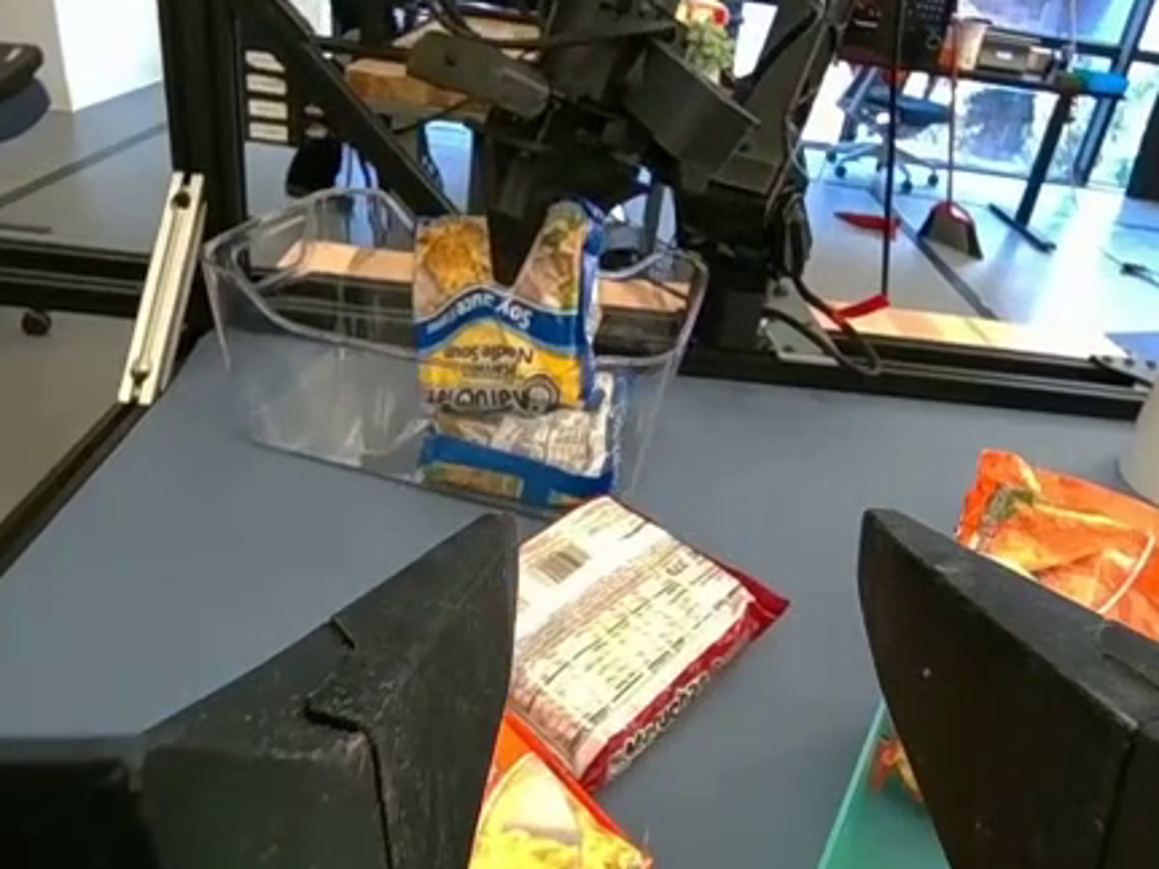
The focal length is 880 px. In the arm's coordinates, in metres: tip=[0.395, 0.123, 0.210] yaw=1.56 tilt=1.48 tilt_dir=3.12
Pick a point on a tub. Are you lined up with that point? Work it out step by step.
Tub: pixel (310, 334)
Where the gripper would land, going straight down: below the picture
Gap right in the picture ~ -0.160 m
Gap up in the picture ~ 0.329 m
Picture right, in the arm's axes = (cos(yaw), sin(yaw)) = (cos(1.56), sin(1.56)) = (0.011, 1.000)
Picture up, in the arm's axes = (-sin(yaw), cos(yaw)) = (-1.000, 0.011)
Move = gap right * picture right + gap up * picture up = -0.160 * (0.011, 1.000) + 0.329 * (-1.000, 0.011) = (-0.331, -0.156) m
Goal = tip + move = (0.395, 0.123) + (-0.331, -0.156) = (0.064, -0.033) m
Length of the move = sqrt((-0.331)**2 + (-0.156)**2) = 0.366 m
Lined up (within 0.02 m)? 0.366 >= 0.02, so no
